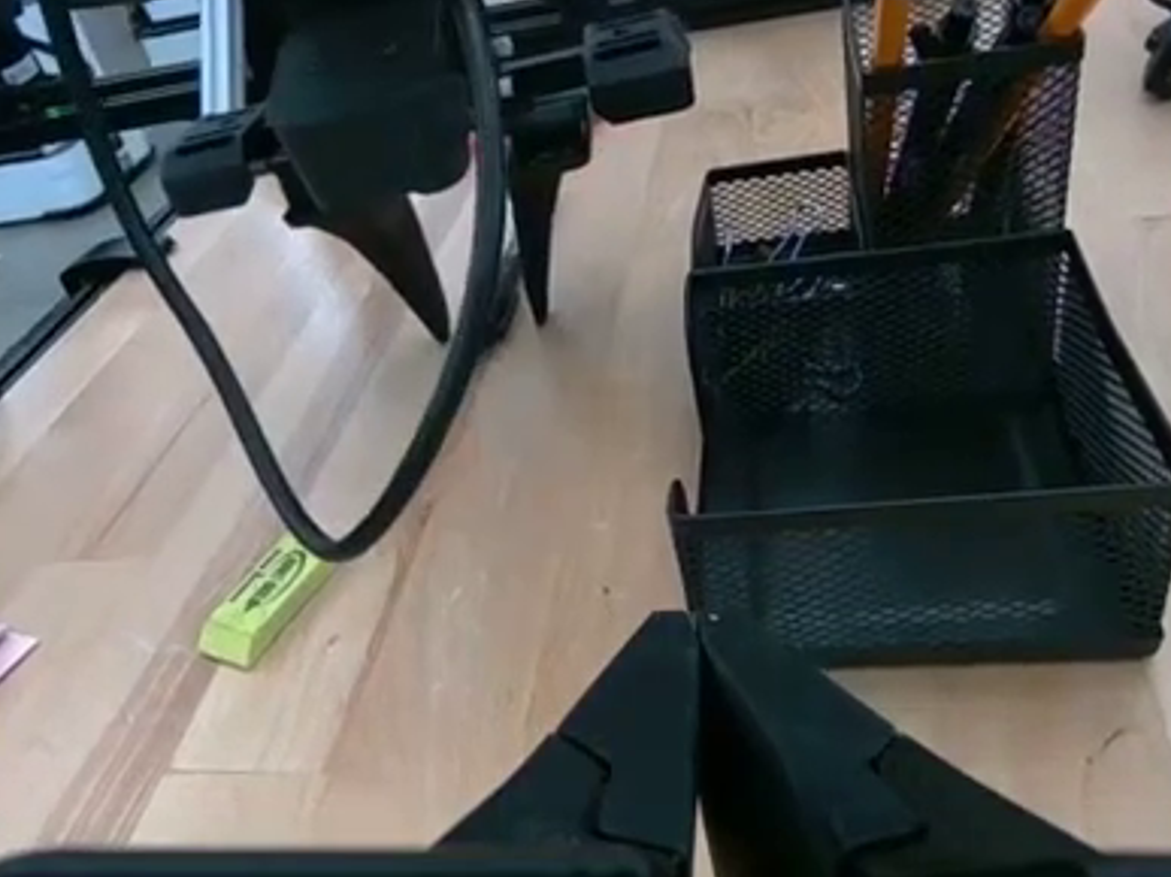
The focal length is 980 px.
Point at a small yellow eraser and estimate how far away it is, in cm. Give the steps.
Position in the image: (288, 579)
Opposite edges: (215, 660), (307, 551)
Size in the image = sqrt((307 - 215)**2 + (660 - 551)**2) = 143 px
Physical size ~ 4.0 cm
Distance from the camera = focal length * physical size / size in the image = 980 * 4.0 / 143 = 27.4 cm
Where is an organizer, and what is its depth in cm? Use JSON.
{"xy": [933, 521], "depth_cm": 19.5}
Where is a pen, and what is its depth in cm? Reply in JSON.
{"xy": [894, 40], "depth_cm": 22.5}
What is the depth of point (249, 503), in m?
0.332
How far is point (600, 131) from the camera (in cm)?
51.7
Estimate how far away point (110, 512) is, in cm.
34.4
